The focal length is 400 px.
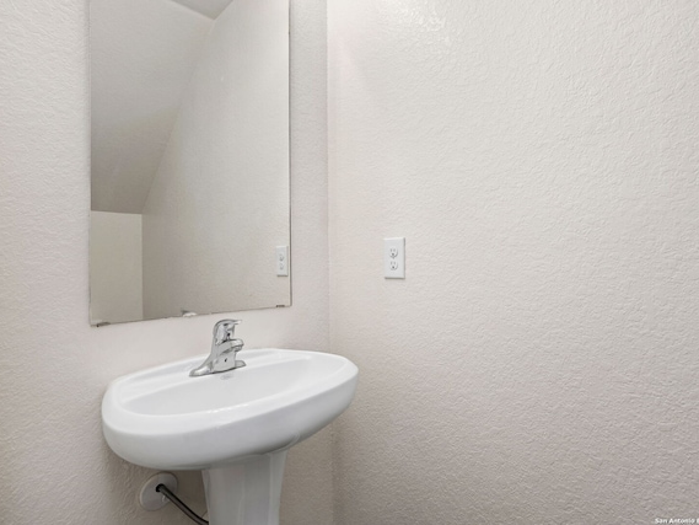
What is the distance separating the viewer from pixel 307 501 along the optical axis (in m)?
1.27

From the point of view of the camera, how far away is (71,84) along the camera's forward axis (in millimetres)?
851

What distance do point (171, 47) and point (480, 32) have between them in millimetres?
786

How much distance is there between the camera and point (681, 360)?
0.71m

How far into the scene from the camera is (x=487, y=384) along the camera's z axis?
0.97 meters

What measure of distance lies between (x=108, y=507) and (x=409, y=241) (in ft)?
3.05

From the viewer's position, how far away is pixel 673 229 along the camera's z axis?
0.72 m

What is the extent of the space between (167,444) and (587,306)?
2.74 feet

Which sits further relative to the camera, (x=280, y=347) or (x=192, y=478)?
(x=280, y=347)

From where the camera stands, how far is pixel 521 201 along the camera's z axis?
909 millimetres

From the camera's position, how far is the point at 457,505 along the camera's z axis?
3.35 ft

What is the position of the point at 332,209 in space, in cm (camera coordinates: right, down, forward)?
(-5, -18, 133)

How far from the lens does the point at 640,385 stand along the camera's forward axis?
29.8 inches

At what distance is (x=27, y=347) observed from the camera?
788mm

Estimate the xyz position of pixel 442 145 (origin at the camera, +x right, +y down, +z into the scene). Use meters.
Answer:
(0.25, -0.31, 1.05)

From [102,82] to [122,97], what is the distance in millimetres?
51

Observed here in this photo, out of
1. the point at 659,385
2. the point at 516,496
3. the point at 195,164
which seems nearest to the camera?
the point at 659,385

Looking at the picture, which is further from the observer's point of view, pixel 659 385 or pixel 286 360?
pixel 286 360

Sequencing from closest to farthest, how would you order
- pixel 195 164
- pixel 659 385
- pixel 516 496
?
pixel 659 385, pixel 516 496, pixel 195 164

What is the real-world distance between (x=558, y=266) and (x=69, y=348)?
1039mm

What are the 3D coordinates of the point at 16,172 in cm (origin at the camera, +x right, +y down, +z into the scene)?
(-62, -17, 78)

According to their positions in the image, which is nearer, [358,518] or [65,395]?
[65,395]

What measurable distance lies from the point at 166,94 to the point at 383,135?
0.59m
